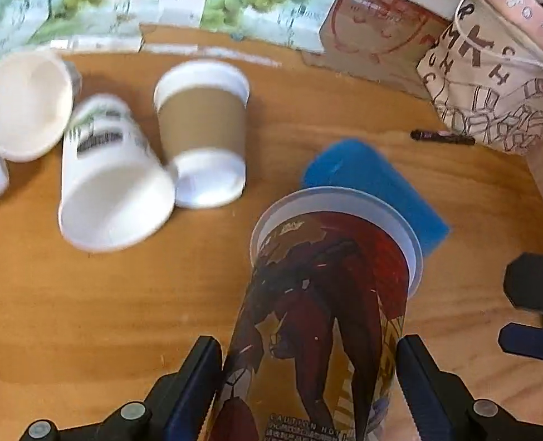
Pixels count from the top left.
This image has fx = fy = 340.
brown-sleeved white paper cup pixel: column 201, row 138
